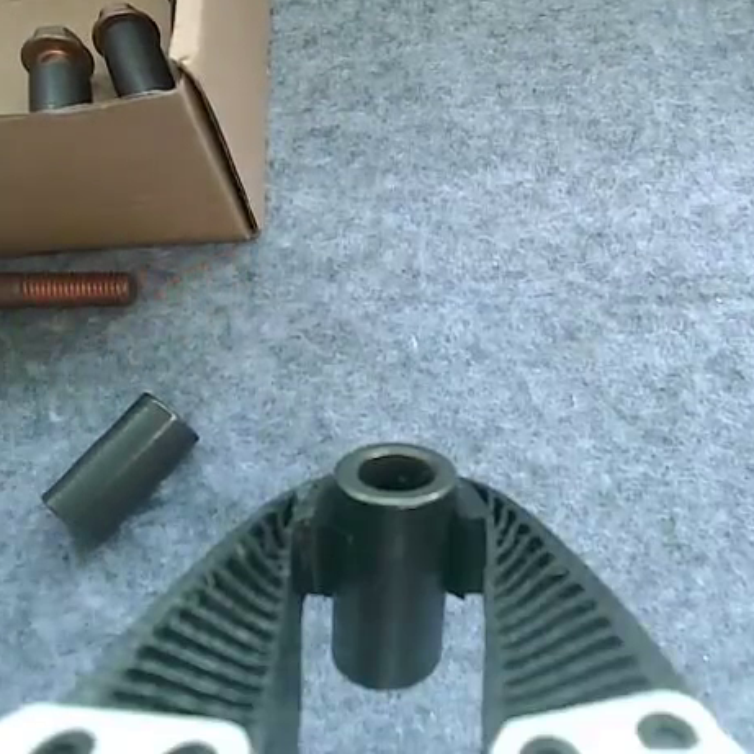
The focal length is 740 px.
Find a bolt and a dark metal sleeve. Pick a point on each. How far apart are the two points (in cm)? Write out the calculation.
Bolt: at (54, 58), depth ≈ 21.3 cm
Dark metal sleeve: at (138, 452), depth ≈ 17.8 cm
Gap across the image ≈ 11.7 cm
Depth gap = 21.3 − 17.8 = 3.5 cm
Straight-line distance = √(gap across the image² + depth gap²) = √(11.7² + 3.5²) = 12.2 cm
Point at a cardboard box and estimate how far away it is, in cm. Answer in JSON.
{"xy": [157, 169], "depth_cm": 18.0}
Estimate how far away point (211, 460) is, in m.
0.196
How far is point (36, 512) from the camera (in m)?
0.191
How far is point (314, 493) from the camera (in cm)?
11.7
